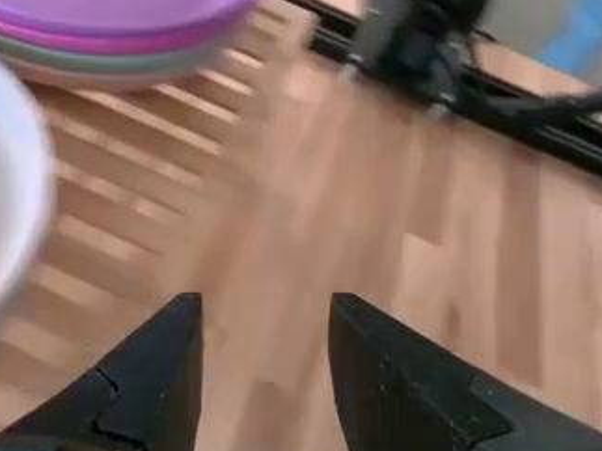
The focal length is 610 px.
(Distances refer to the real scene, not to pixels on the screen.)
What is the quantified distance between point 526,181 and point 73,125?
521mm

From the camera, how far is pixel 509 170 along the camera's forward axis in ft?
2.227

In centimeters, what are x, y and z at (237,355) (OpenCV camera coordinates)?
(-4.6, 9.3, 43.2)

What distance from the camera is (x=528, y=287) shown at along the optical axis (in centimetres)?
57.7

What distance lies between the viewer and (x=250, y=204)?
0.521 m

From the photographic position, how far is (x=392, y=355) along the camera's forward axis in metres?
0.082

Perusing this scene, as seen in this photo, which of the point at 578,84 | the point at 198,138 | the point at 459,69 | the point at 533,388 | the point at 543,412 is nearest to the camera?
the point at 543,412

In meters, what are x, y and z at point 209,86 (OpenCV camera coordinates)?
(-0.052, -0.078, 0.335)

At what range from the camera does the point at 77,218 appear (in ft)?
0.837

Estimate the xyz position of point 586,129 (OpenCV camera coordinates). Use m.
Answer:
(0.327, -0.112, 0.747)

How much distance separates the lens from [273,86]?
1.166 feet

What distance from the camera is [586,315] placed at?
58.1 cm

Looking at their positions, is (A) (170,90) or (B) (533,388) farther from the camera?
(B) (533,388)

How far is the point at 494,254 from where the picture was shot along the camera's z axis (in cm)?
59.0

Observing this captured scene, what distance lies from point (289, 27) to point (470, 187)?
311 mm

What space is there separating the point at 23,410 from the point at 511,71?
2.372ft

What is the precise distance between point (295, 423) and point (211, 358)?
72 millimetres

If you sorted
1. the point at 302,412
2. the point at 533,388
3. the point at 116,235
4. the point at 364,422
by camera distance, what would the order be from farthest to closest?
1. the point at 533,388
2. the point at 302,412
3. the point at 116,235
4. the point at 364,422

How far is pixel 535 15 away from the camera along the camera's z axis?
258.9cm

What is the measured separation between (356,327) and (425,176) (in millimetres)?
548

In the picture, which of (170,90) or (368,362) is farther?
(170,90)

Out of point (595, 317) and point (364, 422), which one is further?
point (595, 317)

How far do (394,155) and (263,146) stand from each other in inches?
5.51
